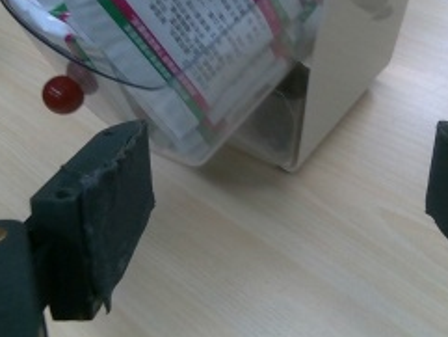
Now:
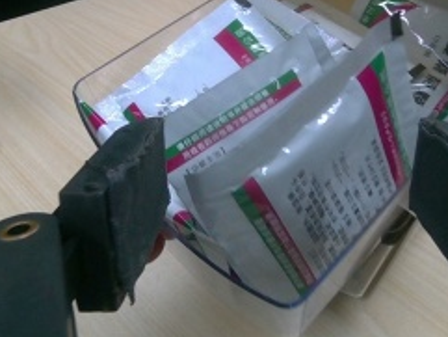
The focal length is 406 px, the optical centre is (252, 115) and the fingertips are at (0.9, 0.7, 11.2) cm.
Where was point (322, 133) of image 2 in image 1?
out of view
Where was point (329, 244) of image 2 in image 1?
[203, 58]
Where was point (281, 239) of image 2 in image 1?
[153, 46]
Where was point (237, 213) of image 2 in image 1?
[106, 18]
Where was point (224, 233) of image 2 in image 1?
[101, 39]
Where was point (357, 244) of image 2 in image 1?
[234, 65]
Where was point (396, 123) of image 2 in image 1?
out of view
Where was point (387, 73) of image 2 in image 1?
out of view
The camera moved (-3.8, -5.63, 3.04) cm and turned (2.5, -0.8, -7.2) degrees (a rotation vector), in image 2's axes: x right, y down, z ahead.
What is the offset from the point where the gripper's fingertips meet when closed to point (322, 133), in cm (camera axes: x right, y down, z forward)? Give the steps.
Match in image 1: out of view, so can't triangulate
Depth ~ 11.2 cm
Right of the camera = (x - centre x) * depth / focal length = (322 - 252) * 11.2 / 406 = 1.9 cm
Down from the camera = (y - centre y) * depth / focal length = (133 - 115) * 11.2 / 406 = 0.5 cm
Offset = (right, down, depth) - fingertips = (1.9, 0.5, 11.2) - (0.9, 0.7, 11.2) = (1.0, -0.2, 0.0) cm
Is that point where the fingertips would close? yes
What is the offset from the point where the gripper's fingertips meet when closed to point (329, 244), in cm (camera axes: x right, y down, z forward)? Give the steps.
Match in image 1: (203, 58)
Lens distortion: small
Corrected for the turn = (203, 58) rotated by (-2.5, 0.8, 7.2) degrees = (215, 71)
Disparity in y = 71 - 244 = -173 px
Pixels from centre = 71 - 115 = -44 px
Depth = (focal length * move down - pixels from centre * move ahead) / disparity = (406 * (-5.63) - (-44) * 3.04) / (-173) = (-2285.78 - (-133.76)) / (-173) = -2152.02 / (-173) = 12.4 cm
Right of the camera = (x - centre x) * depth / focal length = (329 - 252) * 12.4 / 406 = 2.4 cm
Down from the camera = (y - centre y) * depth / focal length = (244 - 115) * 12.4 / 406 = 3.9 cm
Offset = (right, down, depth) - fingertips = (2.4, 3.9, 12.4) - (0.9, 0.7, 11.2) = (1.5, 3.2, 1.2) cm
Is that point where the fingertips would close? no
